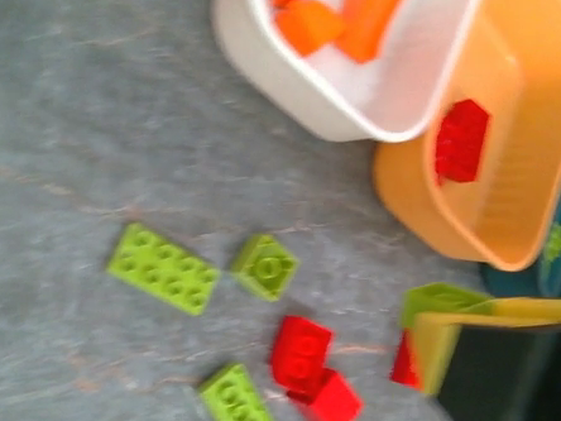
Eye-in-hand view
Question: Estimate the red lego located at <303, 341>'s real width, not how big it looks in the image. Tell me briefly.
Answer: Something like 1.5 in.

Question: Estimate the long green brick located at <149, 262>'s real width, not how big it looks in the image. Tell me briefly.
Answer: Something like 1.3 in.

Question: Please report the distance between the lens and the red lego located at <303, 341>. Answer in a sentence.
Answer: It's about 13.4 in away.

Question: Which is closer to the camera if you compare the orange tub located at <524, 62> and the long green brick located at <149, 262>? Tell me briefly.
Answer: The long green brick.

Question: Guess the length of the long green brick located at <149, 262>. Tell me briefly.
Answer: Around 2.6 in long.

